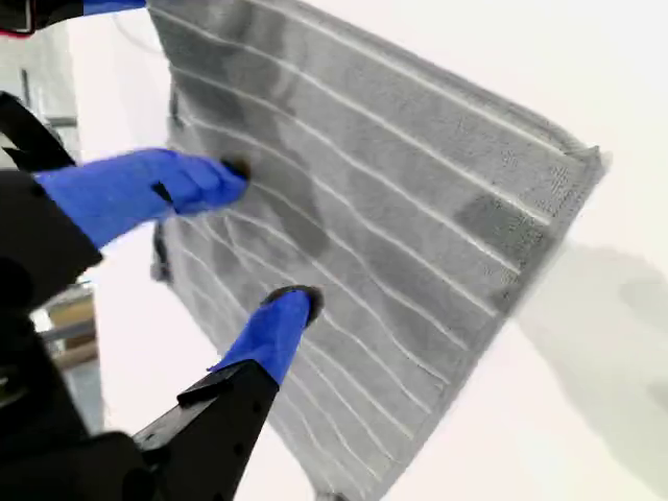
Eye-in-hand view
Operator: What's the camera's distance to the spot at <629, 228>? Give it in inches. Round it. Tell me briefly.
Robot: In this image, the depth of the spot at <629, 228> is roughly 7 inches.
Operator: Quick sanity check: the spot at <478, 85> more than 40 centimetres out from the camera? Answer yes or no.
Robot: No.
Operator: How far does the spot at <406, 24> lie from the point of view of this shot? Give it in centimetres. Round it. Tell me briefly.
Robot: From the lens, the spot at <406, 24> is about 20 centimetres away.
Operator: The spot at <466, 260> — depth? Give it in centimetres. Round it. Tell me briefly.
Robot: The depth of the spot at <466, 260> is 22 centimetres.
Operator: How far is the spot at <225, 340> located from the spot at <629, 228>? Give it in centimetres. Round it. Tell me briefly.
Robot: Between the spot at <225, 340> and the spot at <629, 228>, the distance is 29 centimetres.
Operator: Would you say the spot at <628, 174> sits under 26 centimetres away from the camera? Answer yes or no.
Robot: Yes.
